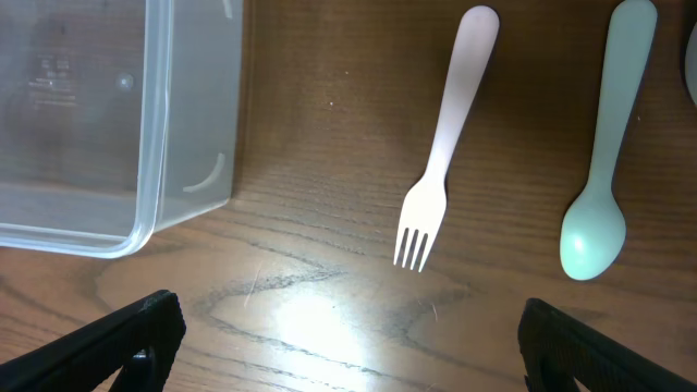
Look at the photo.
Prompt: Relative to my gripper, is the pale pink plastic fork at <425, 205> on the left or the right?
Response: Right, that's it.

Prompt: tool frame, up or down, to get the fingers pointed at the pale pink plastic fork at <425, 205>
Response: The gripper should go down.

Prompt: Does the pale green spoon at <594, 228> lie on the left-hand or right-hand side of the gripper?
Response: For the pale green spoon at <594, 228>, it's right.

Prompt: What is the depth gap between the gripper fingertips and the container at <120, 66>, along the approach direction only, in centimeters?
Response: About 18.4 centimeters.

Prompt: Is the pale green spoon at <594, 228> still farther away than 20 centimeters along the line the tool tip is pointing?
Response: no

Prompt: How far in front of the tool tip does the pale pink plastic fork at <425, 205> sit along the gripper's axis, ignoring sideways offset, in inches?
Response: About 5.0 inches.

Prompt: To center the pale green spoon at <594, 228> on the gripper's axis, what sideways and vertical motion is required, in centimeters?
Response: It's 14.2 centimeters right and 3.0 centimeters down.

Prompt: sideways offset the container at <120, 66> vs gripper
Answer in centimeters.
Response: Should be 15.7 centimeters left.

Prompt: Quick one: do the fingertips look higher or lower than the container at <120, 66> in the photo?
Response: In the photo, the fingertips appear lower than the container at <120, 66>.

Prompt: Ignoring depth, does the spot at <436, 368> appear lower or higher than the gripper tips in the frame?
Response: In the frame, the spot at <436, 368> appears lower than the gripper tips.

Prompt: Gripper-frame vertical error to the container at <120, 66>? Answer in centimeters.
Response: The gripper should go 5.1 centimeters up.

